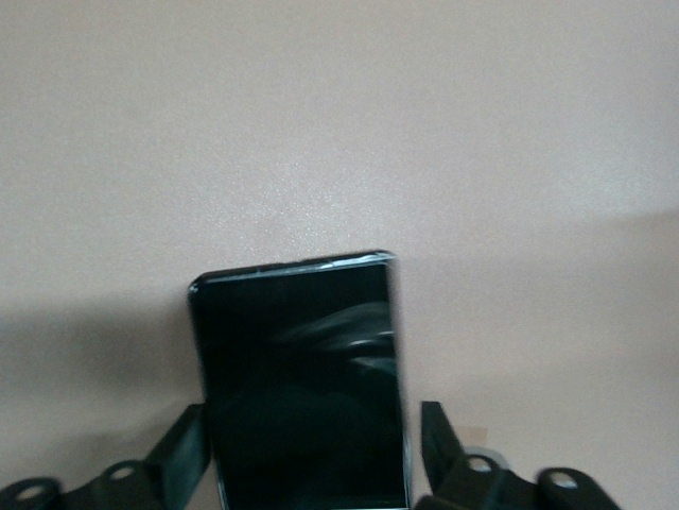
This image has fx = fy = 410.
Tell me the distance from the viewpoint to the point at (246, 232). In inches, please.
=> 6.6 in, roughly.
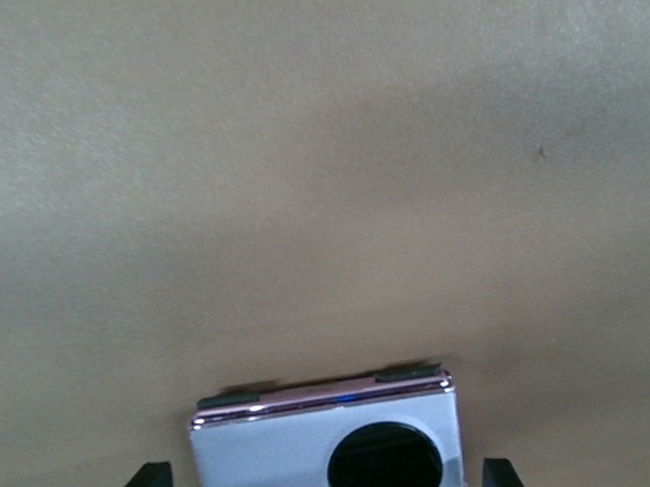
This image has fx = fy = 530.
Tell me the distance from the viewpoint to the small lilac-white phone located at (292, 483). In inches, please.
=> 5.7 in, roughly.
